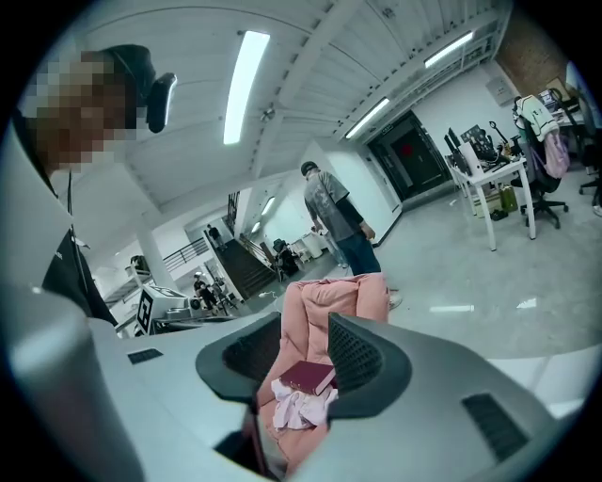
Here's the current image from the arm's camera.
Is the book near (307,376) farther from the camera than point (376,227), or is it the other way around?
That's point (376,227).

Estimate the camera's range to point (255,191). (Unit: m)
The depth is 3.61 meters.

Has point (394,240) got more than 7 meters of space between it and the camera? Yes or no?
No

Please report how much more distance separates the camera from point (410,208) than from point (381,202). (Unit: m)
Just about 0.54 meters.

Is point (430,253) more in the foreground than point (307,141)? Yes or no?
Yes

